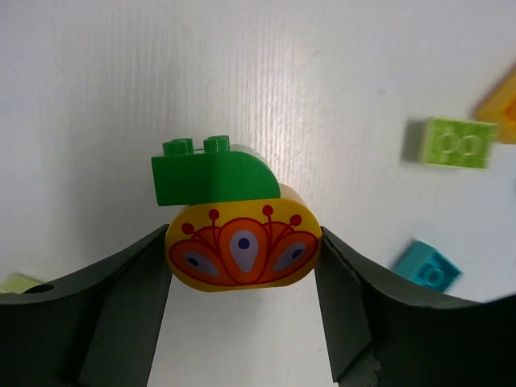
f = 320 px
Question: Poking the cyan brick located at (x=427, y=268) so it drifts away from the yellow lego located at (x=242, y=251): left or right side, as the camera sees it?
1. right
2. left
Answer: 2.

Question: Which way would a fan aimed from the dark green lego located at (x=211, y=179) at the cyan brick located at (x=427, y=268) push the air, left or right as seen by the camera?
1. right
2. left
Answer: 1.

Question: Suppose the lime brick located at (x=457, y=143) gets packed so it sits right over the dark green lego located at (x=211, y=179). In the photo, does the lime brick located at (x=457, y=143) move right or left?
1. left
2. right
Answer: 1.

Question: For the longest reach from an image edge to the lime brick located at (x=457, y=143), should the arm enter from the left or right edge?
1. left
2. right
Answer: 1.

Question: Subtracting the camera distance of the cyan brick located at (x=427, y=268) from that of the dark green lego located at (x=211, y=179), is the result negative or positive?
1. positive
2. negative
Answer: 2.

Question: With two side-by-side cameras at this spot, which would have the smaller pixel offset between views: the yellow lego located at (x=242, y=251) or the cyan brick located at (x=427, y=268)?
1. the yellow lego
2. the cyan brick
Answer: 2.

